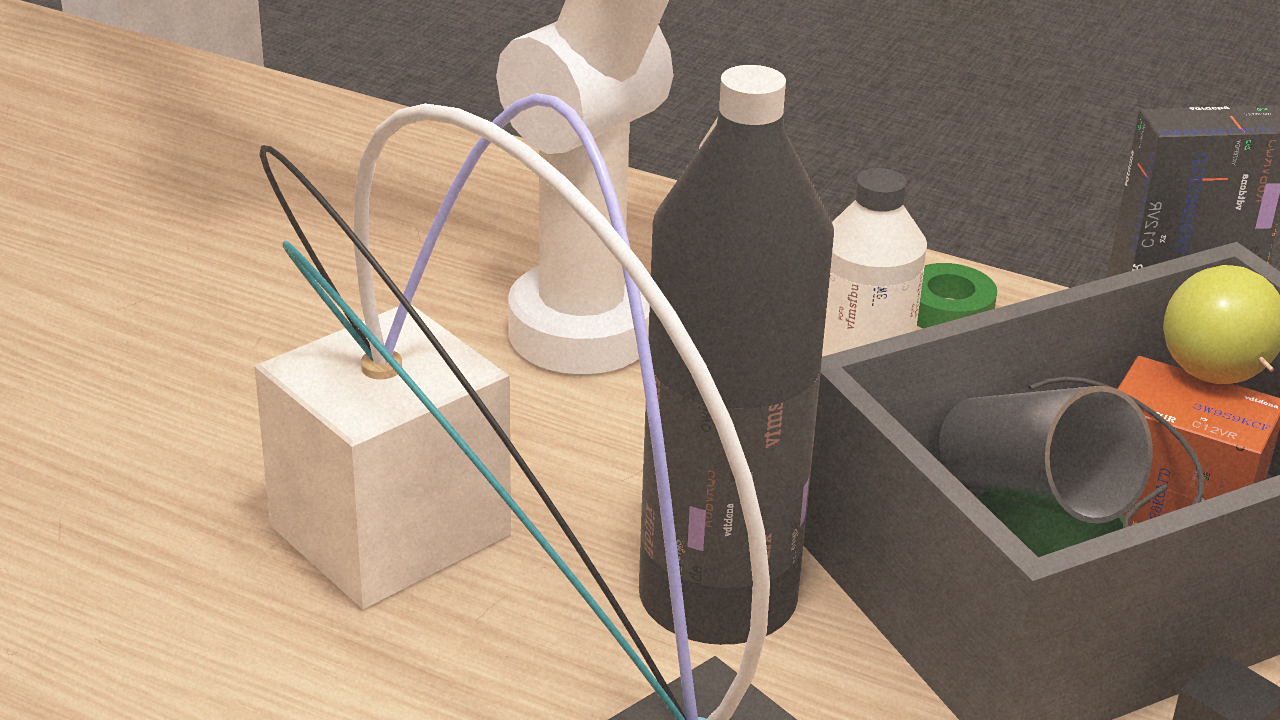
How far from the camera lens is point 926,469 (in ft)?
3.217

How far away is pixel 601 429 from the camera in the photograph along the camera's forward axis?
1.202 meters

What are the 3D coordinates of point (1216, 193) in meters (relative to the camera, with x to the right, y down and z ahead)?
(0.351, -0.101, 1.194)

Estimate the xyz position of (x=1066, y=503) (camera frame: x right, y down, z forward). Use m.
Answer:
(0.229, 0.077, 1.055)

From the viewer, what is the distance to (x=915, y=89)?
3.186m

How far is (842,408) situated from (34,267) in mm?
606

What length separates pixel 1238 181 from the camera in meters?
1.191

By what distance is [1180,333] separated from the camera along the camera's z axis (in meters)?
1.088

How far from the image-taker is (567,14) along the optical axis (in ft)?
3.706

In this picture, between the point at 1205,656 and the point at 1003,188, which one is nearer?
the point at 1205,656

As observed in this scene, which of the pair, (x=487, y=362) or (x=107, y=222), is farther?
(x=107, y=222)

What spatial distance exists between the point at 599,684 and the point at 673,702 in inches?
3.84

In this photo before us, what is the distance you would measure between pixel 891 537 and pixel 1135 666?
138 millimetres

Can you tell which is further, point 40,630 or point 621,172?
point 621,172

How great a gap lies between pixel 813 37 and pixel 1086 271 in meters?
0.809

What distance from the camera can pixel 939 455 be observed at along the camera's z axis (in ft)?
3.708

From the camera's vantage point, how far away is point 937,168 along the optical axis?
2.967 m
